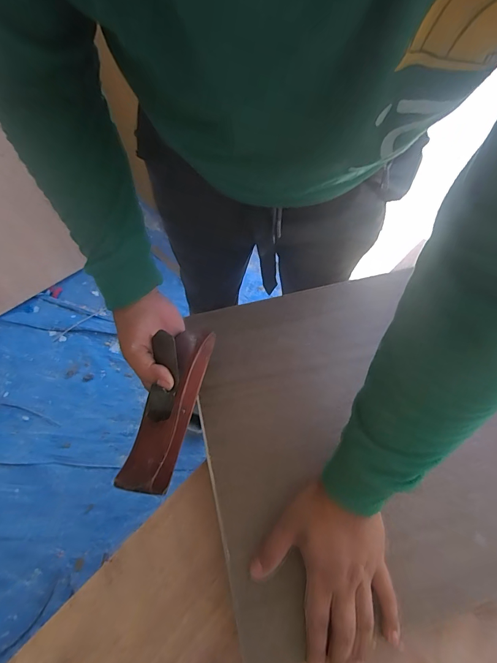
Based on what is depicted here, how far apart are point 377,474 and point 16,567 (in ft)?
3.503

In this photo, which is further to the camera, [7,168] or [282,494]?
[7,168]

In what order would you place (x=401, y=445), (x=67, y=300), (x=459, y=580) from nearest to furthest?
(x=401, y=445)
(x=459, y=580)
(x=67, y=300)

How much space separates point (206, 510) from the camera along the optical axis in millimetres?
402

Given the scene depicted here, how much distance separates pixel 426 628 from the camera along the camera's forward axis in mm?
344

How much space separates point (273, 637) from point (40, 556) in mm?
880

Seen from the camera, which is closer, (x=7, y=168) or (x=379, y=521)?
(x=379, y=521)

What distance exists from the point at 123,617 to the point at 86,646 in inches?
1.60

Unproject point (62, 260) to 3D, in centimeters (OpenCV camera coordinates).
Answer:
(-71.3, -27.3, 133.2)

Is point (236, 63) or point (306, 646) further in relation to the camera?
point (306, 646)

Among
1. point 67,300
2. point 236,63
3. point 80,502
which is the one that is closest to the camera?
point 236,63

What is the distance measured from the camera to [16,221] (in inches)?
48.76

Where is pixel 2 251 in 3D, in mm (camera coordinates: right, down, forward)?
(-854, -279, 1208)

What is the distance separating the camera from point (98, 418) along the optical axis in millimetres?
1089

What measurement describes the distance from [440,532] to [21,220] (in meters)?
1.479

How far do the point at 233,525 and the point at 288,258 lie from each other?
1.268ft

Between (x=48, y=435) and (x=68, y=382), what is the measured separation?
0.551 ft

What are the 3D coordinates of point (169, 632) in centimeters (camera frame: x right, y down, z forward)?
(-8.0, 30.6, 35.7)

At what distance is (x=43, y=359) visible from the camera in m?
1.152

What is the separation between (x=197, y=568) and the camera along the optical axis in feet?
1.239

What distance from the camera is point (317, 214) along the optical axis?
50.4cm

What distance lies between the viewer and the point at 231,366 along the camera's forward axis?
0.458 m

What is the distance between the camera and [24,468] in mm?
1009
